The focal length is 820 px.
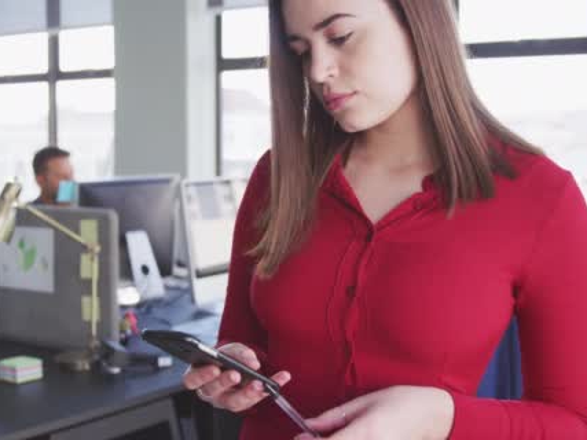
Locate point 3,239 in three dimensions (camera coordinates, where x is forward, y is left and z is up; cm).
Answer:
(225, 80, -5)

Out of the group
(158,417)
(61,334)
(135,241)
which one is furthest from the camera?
(135,241)

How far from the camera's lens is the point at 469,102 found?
103 cm

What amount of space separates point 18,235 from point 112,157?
3188 mm

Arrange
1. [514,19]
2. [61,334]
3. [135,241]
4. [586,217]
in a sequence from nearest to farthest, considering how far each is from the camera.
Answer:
[586,217]
[61,334]
[135,241]
[514,19]

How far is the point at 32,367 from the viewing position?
7.18 ft

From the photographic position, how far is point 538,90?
4.07 m

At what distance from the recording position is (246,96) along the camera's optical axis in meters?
5.22

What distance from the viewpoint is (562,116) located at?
4039 mm

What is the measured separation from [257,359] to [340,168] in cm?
27

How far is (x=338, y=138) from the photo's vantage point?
3.82 ft

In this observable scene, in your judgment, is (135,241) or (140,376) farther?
(135,241)

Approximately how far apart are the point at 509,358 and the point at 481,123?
34cm

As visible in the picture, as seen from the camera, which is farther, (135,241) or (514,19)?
(514,19)

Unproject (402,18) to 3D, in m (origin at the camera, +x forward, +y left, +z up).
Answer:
(1.00, -0.13, 0.24)

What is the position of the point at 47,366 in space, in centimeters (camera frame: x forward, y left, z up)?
(233, 70, -42)

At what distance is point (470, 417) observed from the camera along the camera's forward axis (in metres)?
0.91

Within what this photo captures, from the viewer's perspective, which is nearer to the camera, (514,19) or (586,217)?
(586,217)

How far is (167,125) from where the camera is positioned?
5073mm

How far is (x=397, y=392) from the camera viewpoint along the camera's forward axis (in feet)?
2.90

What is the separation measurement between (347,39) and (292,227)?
24 centimetres

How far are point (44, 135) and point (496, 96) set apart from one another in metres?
3.69

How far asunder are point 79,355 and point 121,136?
3123 millimetres
